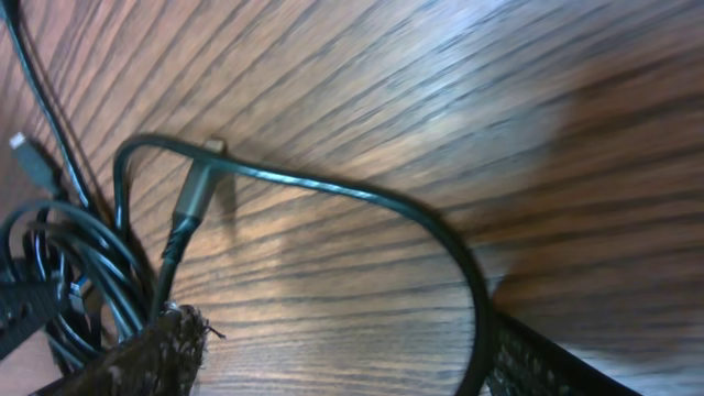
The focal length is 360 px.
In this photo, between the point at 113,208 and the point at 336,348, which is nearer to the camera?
the point at 336,348

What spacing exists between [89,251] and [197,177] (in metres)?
0.085

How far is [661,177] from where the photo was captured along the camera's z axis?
0.236ft

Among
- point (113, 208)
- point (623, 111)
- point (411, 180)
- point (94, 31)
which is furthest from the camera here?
point (113, 208)

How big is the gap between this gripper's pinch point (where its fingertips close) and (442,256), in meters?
0.032

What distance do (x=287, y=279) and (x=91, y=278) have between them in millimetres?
107

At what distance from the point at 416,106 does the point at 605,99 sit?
0.040m

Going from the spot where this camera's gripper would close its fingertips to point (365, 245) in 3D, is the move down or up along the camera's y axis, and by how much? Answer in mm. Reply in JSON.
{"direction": "up", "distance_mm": 20}

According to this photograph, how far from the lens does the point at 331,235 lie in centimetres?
11.5

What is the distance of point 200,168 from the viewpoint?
0.416ft

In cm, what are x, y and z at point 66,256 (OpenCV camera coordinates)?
(-14.0, 3.0, 17.6)

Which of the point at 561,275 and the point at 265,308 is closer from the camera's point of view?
the point at 561,275

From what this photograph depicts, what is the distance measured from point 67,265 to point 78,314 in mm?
44

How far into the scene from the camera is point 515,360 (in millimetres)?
78

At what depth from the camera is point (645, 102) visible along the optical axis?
0.069m

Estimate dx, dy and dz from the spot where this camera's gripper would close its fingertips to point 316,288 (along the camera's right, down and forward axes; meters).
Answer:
(-0.011, -0.002, 0.031)

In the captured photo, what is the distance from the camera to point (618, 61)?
0.228 feet

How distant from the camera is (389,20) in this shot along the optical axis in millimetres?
87

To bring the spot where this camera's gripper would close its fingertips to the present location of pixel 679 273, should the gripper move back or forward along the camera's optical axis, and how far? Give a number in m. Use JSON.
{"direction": "back", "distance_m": 0.019}

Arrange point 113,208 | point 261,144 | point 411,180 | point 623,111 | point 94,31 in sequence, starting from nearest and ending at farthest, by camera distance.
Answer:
1. point 623,111
2. point 411,180
3. point 261,144
4. point 94,31
5. point 113,208

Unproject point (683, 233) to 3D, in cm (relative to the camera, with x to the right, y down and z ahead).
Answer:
(6.9, 0.8, 7.3)

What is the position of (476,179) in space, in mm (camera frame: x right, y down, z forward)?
(32, -4, 89)

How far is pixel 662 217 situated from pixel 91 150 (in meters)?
0.208

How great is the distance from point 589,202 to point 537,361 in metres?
0.037

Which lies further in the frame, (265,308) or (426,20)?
(265,308)

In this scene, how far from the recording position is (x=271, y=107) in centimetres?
11.1

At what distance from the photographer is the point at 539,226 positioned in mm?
86
